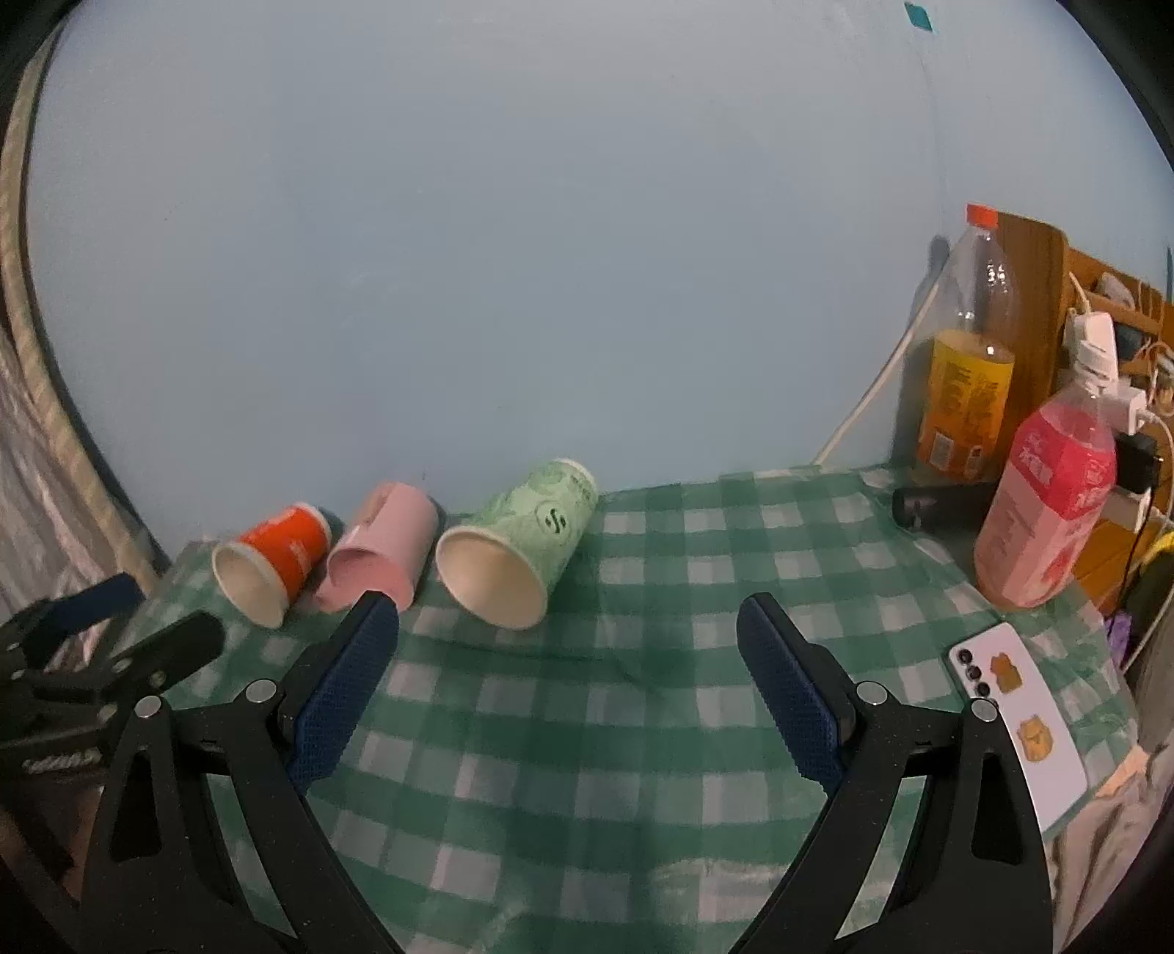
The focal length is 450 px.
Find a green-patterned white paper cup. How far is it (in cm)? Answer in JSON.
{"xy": [478, 558], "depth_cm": 32.9}
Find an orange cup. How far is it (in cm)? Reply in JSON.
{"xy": [263, 568], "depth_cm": 30.7}
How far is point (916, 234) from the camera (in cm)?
27.0
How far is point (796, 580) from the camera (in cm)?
30.2
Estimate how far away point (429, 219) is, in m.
0.294
